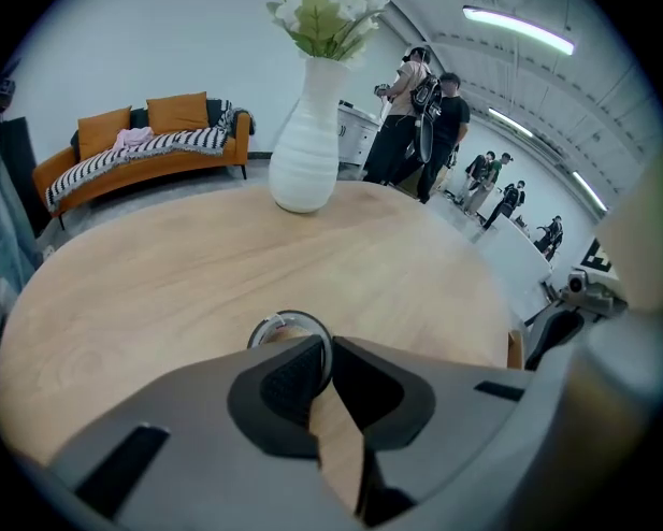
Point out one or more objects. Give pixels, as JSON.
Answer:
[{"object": "small round ring", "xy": [286, 321]}, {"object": "orange sofa", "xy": [153, 172]}]

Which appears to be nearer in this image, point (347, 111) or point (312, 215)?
point (312, 215)

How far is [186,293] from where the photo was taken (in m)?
0.112

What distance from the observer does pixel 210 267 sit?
0.136m

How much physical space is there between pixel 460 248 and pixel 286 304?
425mm

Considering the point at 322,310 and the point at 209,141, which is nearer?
the point at 322,310

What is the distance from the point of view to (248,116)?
795mm

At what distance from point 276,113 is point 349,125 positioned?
82.9 cm

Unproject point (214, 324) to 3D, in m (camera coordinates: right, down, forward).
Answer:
(-0.091, 0.047, 0.107)

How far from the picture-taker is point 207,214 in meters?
0.180

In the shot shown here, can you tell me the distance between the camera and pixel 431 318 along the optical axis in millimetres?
176

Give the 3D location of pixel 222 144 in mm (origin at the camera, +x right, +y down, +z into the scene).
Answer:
(-741, -829, 820)

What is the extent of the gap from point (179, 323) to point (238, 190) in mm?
224

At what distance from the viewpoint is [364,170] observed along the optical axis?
2.235 meters

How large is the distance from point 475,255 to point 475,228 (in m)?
3.434

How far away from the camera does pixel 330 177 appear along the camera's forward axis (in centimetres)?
21.0

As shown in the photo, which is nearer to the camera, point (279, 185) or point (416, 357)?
point (416, 357)

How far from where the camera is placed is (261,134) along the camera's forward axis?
4.615 ft
